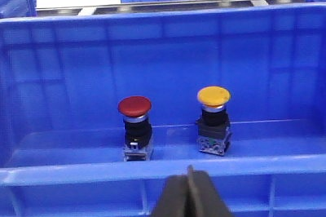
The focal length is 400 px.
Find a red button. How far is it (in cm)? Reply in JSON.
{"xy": [135, 109], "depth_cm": 45.8}
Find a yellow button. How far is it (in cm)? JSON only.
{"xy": [214, 97], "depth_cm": 46.7}
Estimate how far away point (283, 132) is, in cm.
53.1
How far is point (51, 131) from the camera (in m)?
0.56
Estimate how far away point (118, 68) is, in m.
0.52
